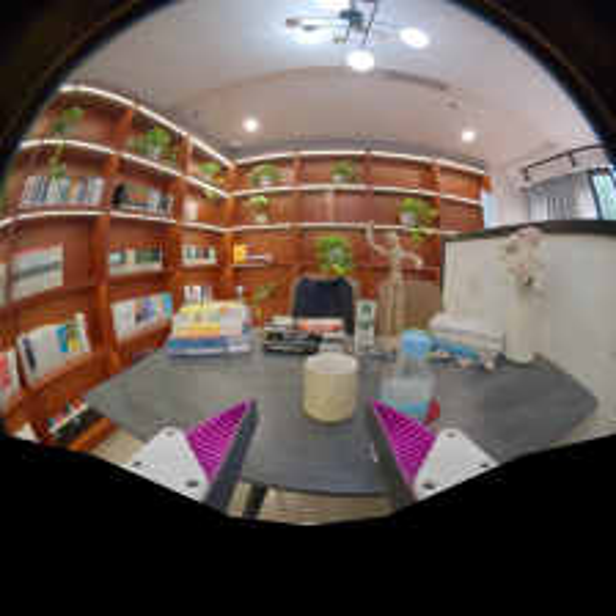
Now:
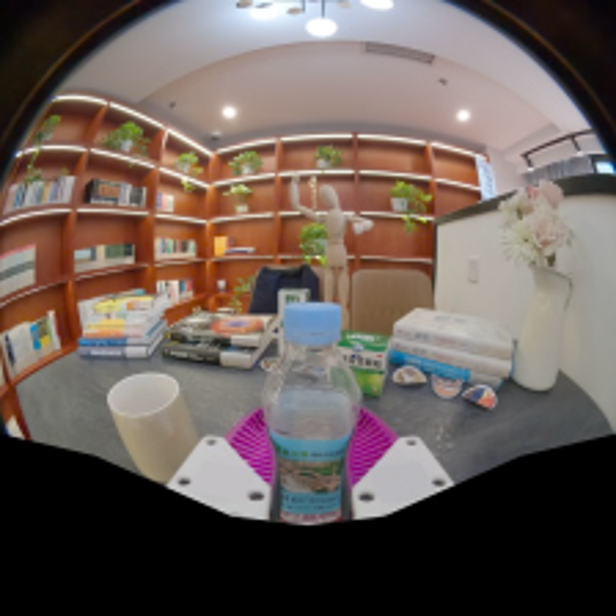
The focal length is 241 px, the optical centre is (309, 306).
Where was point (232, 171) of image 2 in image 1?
[251, 182]
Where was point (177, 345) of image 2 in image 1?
[276, 341]
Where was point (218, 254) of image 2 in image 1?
[237, 261]
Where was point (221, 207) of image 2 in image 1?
[240, 216]
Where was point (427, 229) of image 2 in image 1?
[433, 241]
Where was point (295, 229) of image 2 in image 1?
[312, 240]
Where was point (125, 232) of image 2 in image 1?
[150, 237]
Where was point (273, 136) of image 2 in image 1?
[291, 149]
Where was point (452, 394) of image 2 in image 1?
[467, 364]
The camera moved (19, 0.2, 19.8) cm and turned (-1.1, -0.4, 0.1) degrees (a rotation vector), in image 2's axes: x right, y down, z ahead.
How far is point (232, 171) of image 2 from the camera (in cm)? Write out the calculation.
In image 1: (251, 182)
Lens distortion: too large to triangulate
Depth by eye ~ 221.1 cm
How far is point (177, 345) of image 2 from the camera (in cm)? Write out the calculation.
In image 1: (276, 341)
Lens distortion: too large to triangulate
Depth by eye ~ 43.6 cm
